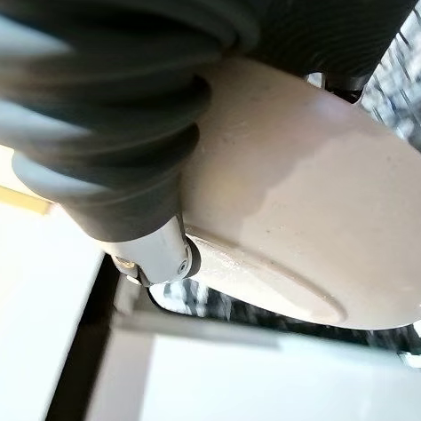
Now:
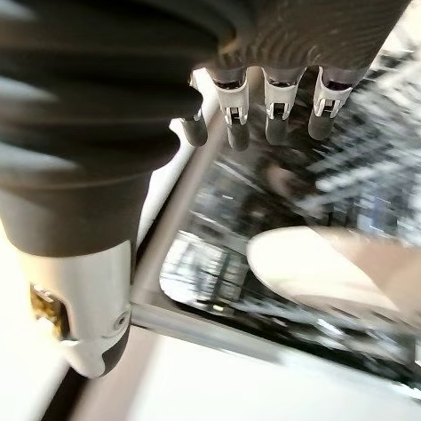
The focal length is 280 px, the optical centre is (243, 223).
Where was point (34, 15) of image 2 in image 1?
on the gripper
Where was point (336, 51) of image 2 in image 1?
on the gripper
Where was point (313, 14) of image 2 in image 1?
on the gripper
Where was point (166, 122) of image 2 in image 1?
on the gripper
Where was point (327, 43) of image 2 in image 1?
on the gripper
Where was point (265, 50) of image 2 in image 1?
on the gripper
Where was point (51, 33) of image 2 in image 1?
on the gripper
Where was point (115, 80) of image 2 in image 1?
on the gripper
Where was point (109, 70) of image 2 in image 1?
on the gripper
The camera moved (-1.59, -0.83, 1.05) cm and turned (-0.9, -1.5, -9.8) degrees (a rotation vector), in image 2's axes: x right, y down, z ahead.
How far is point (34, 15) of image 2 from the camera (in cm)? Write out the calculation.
In image 1: it moves with the camera, so can't triangulate
Estimated depth ≈ 4.1 cm
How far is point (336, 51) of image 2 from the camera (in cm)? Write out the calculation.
In image 1: it moves with the camera, so can't triangulate
Estimated depth ≈ 8.6 cm
